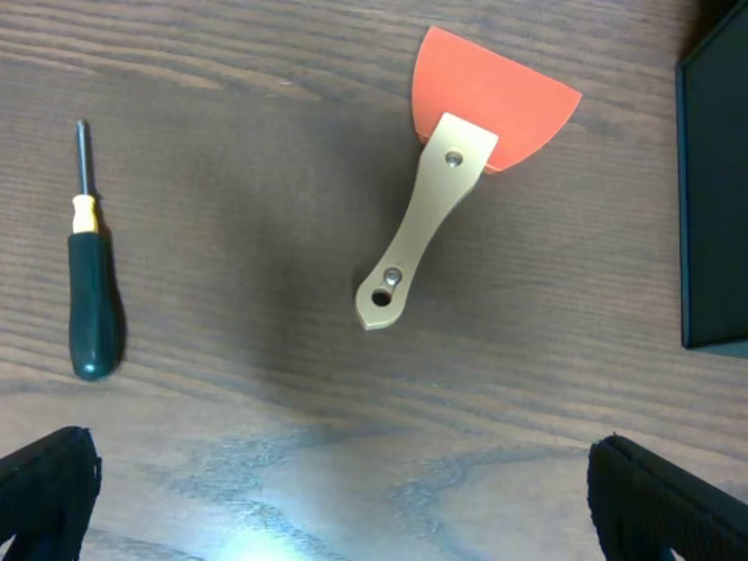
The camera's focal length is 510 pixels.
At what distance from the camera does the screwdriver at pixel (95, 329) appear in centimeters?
24.9
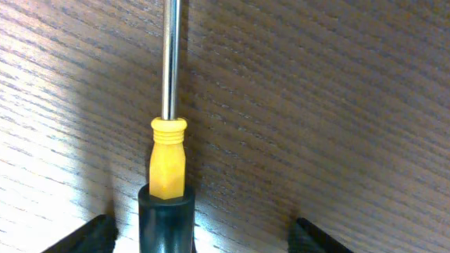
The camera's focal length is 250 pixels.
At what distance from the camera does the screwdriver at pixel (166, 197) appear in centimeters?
7.8
